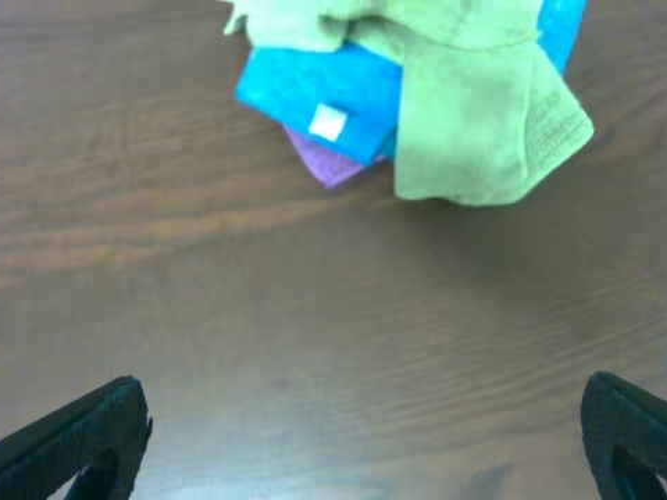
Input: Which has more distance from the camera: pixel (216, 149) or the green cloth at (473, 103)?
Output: Pixel (216, 149).
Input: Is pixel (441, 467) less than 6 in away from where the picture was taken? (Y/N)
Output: N.
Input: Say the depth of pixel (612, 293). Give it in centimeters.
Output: Approx. 28.8 cm.
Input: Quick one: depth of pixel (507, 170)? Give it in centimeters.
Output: Approx. 29.6 cm.
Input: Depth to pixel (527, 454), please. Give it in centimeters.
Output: Approx. 26.8 cm.
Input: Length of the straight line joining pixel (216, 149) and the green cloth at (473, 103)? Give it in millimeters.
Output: Approx. 184 mm.
